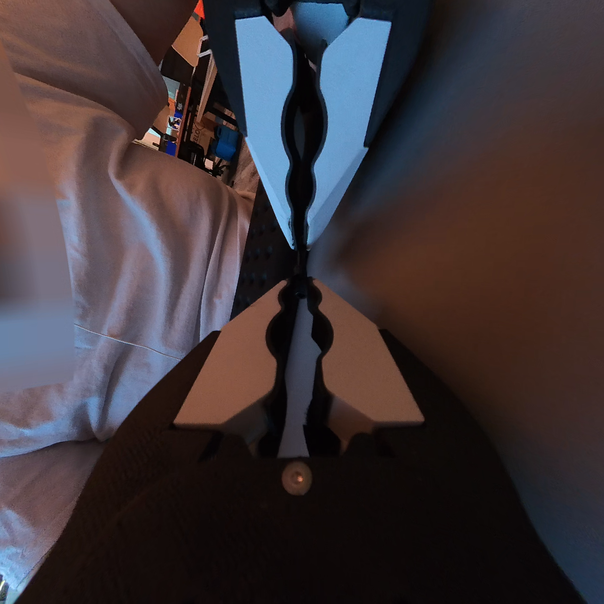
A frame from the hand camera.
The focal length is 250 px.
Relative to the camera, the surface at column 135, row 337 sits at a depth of 25 centimeters.
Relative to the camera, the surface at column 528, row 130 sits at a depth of 8 centimeters.
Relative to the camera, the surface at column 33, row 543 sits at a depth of 21 centimeters.
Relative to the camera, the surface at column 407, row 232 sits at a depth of 12 centimeters.
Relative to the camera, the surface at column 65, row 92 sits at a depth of 24 centimeters.
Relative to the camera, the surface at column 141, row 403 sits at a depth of 7 centimeters.
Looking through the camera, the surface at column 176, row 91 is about 323 centimeters away.
